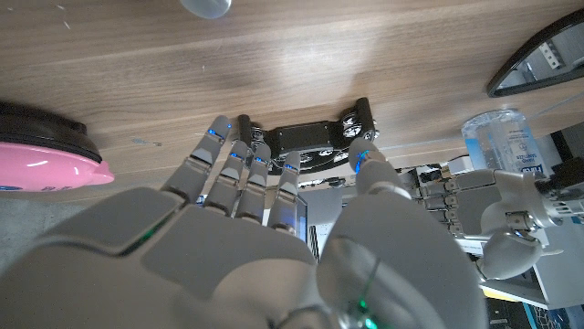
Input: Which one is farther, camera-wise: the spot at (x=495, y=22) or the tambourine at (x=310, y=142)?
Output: tambourine at (x=310, y=142)
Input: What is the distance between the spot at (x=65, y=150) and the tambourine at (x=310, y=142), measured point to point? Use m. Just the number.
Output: 0.287
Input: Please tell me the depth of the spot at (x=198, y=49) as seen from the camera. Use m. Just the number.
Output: 0.179
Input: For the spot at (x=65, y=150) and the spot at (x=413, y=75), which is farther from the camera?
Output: spot at (x=413, y=75)
